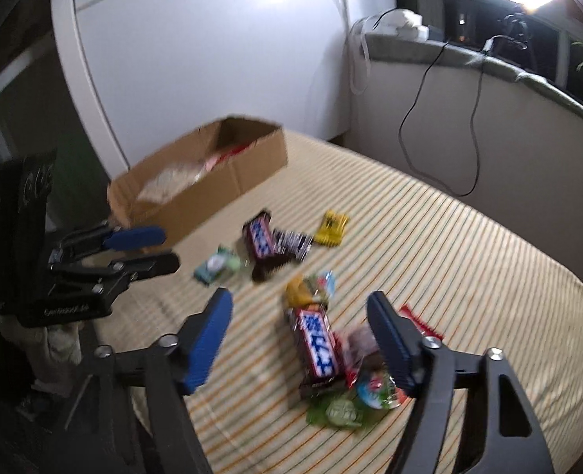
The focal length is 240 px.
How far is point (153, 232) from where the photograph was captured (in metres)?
0.19

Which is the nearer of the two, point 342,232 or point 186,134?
point 342,232

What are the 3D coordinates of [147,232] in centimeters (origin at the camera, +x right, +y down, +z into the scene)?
(-12.7, -0.4, 18.6)

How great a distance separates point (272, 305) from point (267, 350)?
41mm

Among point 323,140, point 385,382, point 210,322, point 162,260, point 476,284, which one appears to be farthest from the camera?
point 323,140

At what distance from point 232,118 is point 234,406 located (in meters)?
0.43

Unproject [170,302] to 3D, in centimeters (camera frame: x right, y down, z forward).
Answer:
(-12.4, 6.7, 21.8)

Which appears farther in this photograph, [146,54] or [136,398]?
[146,54]

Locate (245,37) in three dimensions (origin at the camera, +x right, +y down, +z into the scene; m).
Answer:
(-0.093, -0.391, 0.349)

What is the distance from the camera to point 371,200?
0.28 metres

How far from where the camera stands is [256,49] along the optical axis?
381 mm

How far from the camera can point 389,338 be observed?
0.08 metres

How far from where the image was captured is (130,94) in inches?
11.07

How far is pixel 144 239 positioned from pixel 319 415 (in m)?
0.20

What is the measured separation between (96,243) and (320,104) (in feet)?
1.96

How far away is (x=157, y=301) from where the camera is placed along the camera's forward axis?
0.725 feet

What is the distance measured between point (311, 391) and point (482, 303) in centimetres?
17.2

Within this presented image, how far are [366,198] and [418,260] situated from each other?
10.4cm

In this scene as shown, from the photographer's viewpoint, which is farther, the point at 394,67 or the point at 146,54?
the point at 394,67

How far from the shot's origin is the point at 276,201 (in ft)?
1.00

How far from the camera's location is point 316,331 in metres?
0.17

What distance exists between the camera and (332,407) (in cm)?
13.8

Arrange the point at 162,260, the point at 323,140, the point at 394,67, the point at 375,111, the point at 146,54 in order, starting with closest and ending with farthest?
the point at 162,260 → the point at 146,54 → the point at 394,67 → the point at 375,111 → the point at 323,140
